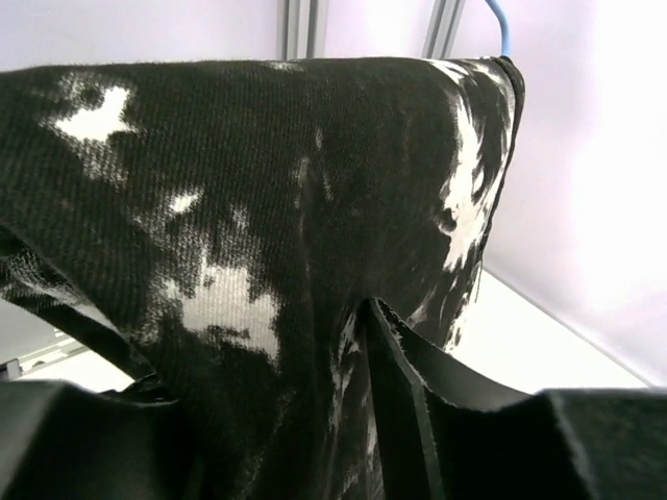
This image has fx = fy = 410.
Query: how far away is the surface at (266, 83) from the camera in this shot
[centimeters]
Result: 8.4 centimeters
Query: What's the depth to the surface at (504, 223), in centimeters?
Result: 65.3 centimeters
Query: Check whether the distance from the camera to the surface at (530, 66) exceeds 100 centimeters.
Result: No
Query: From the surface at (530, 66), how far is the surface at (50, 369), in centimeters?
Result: 69.5 centimeters
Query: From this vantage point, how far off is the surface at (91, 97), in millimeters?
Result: 65 millimeters
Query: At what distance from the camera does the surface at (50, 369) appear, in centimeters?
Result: 43.0 centimeters
